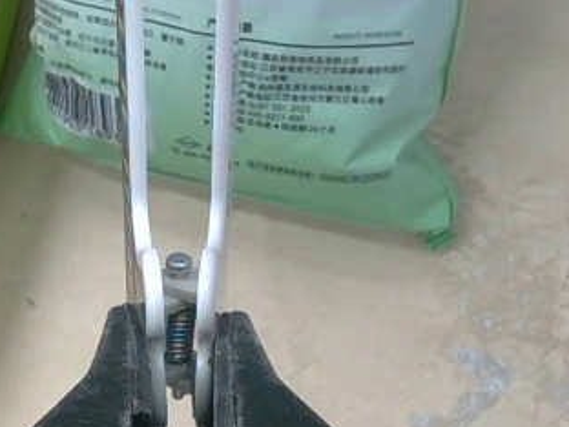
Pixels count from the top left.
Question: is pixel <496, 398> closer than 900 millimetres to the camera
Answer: Yes.

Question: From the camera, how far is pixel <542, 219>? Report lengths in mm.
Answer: Somewhere near 404 millimetres.

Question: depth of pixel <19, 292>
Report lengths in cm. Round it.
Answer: I'd say 41 centimetres.

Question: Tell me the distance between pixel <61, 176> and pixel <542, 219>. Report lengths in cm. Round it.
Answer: 25 centimetres

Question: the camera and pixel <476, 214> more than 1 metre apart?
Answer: No.

